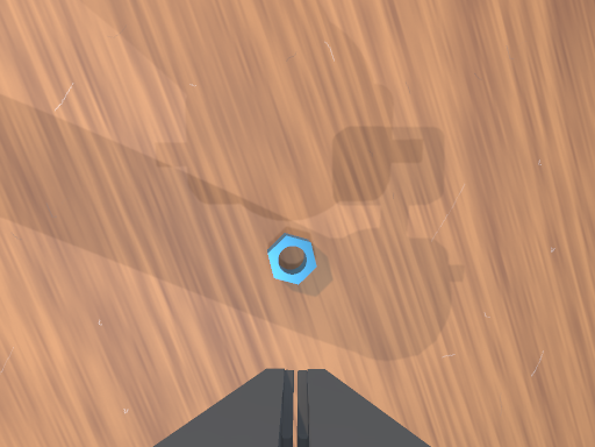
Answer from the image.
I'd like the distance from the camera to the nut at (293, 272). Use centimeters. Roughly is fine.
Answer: 25 centimetres.
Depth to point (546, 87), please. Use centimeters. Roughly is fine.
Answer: 26 centimetres.
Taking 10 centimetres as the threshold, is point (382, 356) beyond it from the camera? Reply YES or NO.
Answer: YES.
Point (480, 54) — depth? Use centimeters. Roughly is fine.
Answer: 25 centimetres.
